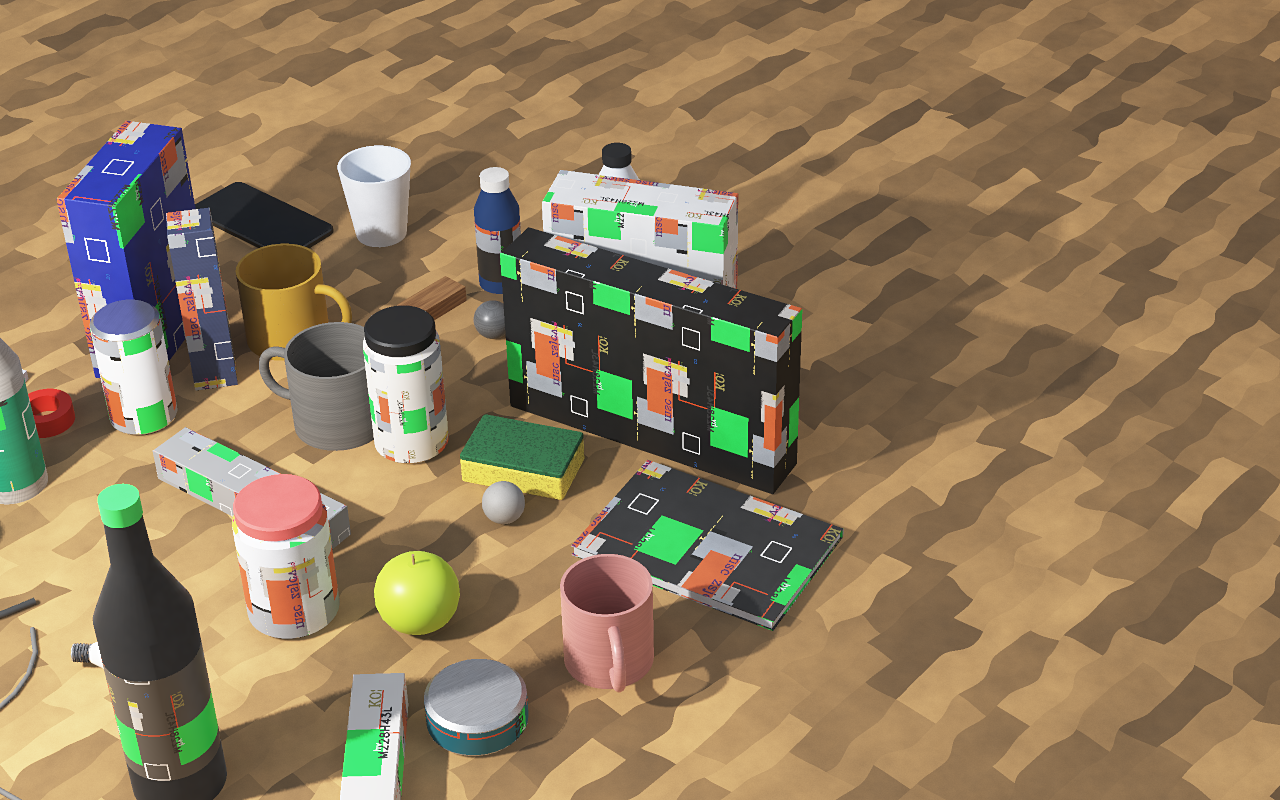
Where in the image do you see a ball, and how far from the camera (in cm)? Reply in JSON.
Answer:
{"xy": [503, 502], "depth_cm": 195.8}

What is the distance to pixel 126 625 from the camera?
62.76 inches

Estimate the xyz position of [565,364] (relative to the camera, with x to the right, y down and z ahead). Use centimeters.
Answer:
(-7.1, -3.4, 205.1)

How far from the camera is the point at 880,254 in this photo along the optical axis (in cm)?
232.5

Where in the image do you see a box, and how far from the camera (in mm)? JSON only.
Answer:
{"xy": [201, 298], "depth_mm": 2088}

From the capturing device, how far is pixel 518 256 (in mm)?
2006

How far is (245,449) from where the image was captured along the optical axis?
81.80 inches

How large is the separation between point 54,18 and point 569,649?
4.589ft

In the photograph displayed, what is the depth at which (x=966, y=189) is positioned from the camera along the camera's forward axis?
7.958 ft

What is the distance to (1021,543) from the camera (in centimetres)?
195.1

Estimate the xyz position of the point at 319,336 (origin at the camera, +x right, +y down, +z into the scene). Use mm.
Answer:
(-313, -62, 2095)

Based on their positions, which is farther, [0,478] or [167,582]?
[0,478]

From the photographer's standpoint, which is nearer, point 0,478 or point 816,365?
point 0,478

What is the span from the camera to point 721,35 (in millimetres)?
2723

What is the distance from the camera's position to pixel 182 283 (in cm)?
207.4

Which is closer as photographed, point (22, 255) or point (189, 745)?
point (189, 745)

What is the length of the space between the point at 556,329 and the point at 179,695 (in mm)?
559

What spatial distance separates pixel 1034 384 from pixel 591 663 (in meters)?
0.600

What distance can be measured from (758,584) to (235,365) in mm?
618
